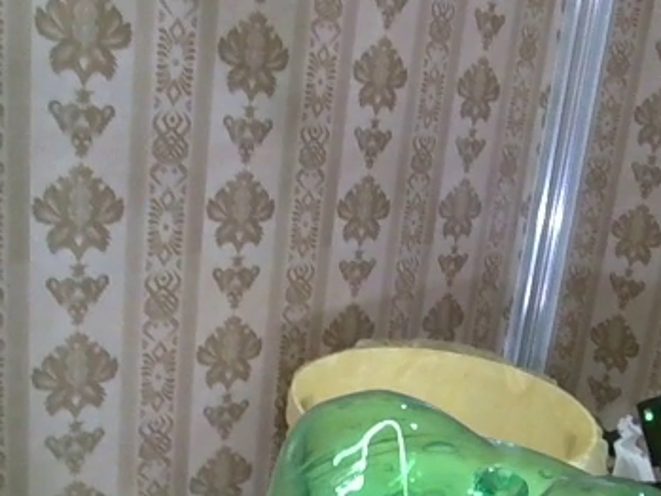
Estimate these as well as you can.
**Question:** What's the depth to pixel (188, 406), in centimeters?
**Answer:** 69.1

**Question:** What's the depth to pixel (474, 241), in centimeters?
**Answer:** 86.7

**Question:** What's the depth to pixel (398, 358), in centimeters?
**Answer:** 71.3

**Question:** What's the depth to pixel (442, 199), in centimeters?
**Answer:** 82.1

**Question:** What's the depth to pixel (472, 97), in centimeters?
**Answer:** 81.2

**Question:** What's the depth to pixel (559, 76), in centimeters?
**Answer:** 87.9

